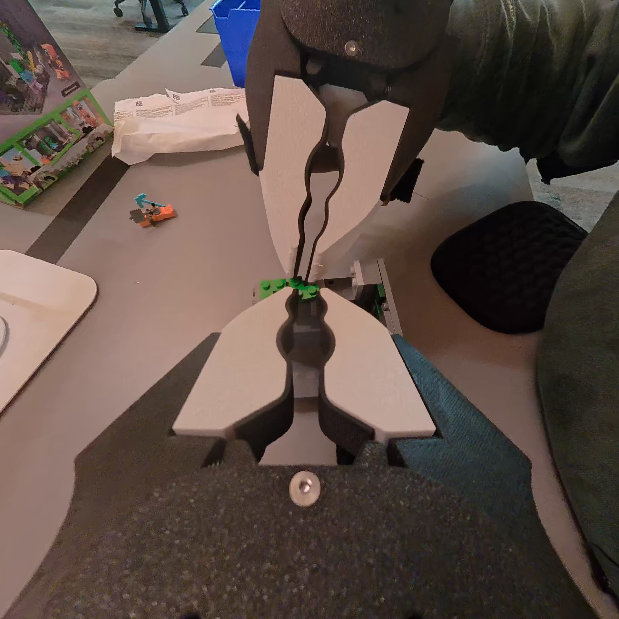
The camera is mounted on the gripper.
[request] For this image, determine the depth of pixel 114,154. I need it in mm. Use a full sentence.
[reply] From the lens, pixel 114,154 is about 367 millimeters away.
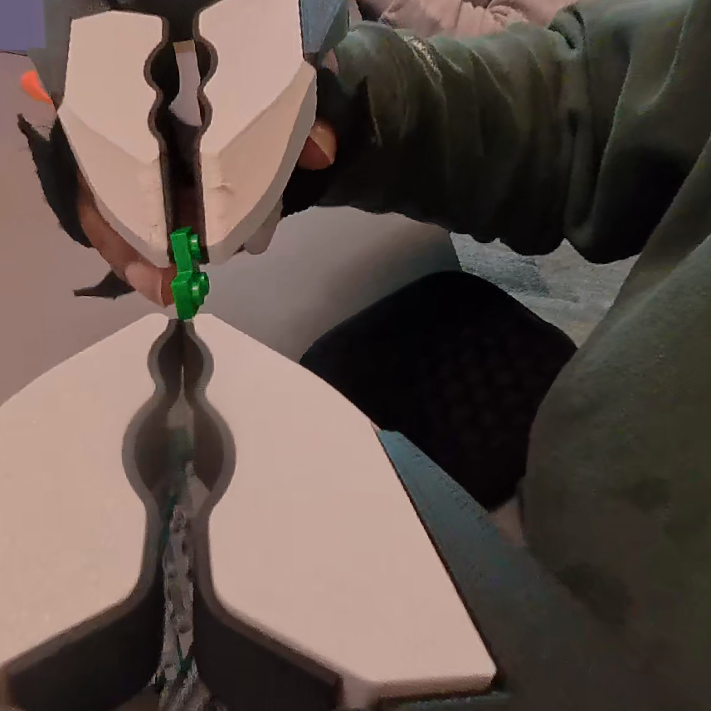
[request] For this image, determine the depth of pixel 434,92. I need it in mm. Use a full sentence.
[reply] From the lens, pixel 434,92 is about 337 millimeters away.
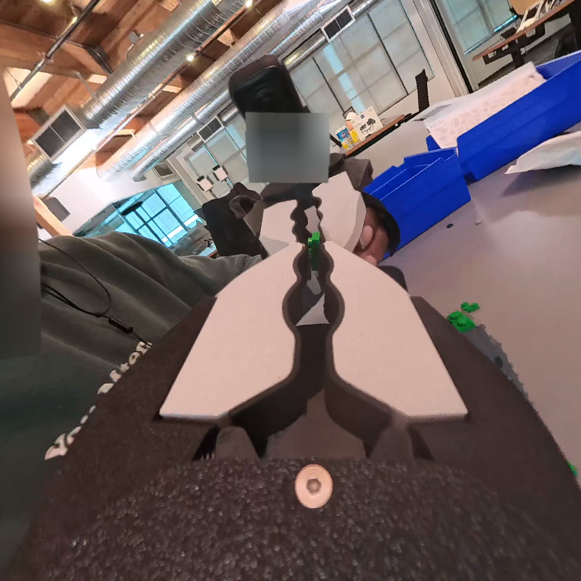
[request] For this image, determine the depth of pixel 25,465. I need it in mm. Use a full sentence.
[reply] From the lens, pixel 25,465 is about 232 millimeters away.
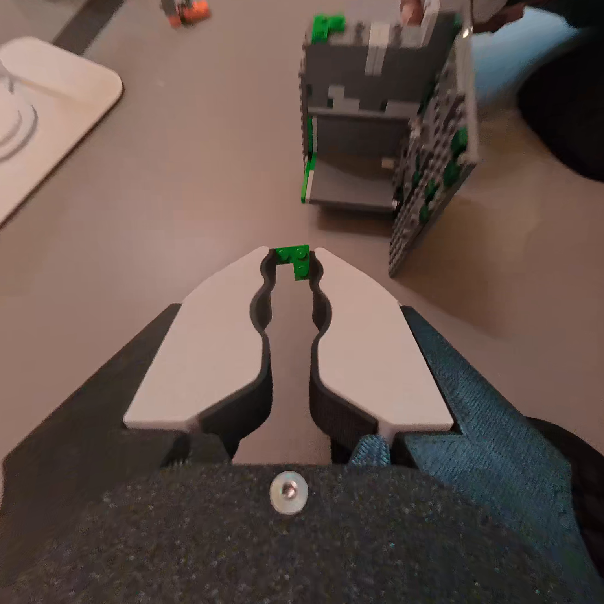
[request] For this image, determine the depth of pixel 249,199. I need it in mm. Use a full sentence.
[reply] From the lens, pixel 249,199 is about 259 millimeters away.
